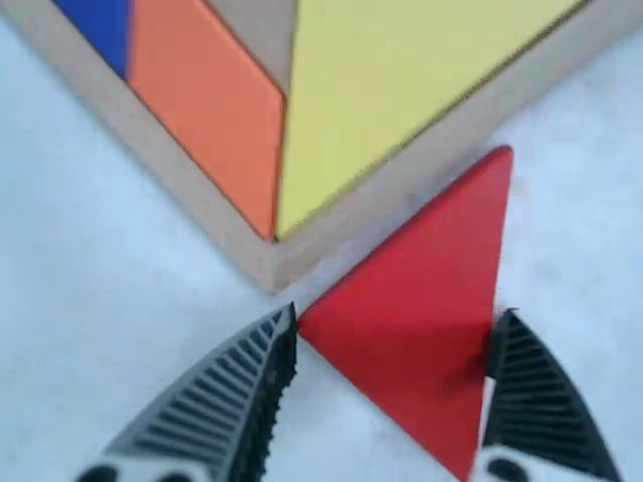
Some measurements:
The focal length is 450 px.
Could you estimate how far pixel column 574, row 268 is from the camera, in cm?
~12 centimeters.

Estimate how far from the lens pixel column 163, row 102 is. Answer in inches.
~5 inches.

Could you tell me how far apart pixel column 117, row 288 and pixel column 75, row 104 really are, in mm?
~52 millimeters.

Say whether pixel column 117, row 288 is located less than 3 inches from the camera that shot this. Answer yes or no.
No.

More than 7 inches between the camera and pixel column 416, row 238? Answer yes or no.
No.

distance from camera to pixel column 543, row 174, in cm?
~12 centimeters.

